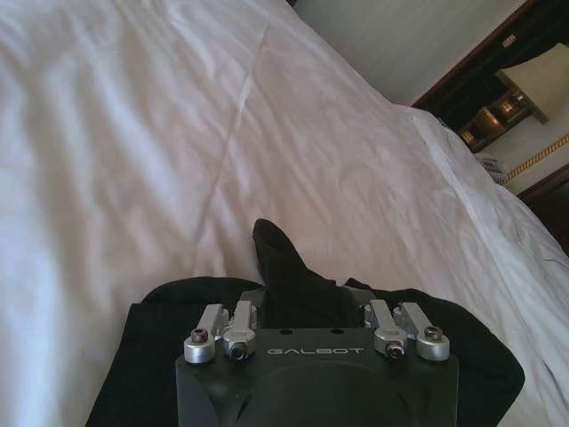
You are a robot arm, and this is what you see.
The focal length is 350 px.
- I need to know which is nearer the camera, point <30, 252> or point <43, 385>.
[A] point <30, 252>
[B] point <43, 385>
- B
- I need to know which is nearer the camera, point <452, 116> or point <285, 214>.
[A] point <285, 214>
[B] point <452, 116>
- A
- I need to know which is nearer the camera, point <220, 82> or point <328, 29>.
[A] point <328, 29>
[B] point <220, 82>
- B
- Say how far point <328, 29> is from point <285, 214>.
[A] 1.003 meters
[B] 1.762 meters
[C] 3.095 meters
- C
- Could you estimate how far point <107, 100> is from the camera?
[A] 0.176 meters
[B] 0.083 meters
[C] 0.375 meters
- C
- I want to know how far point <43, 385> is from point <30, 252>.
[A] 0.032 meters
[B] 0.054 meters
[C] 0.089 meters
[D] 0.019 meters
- C
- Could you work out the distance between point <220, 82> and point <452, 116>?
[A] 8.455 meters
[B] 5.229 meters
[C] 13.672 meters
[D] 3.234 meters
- D
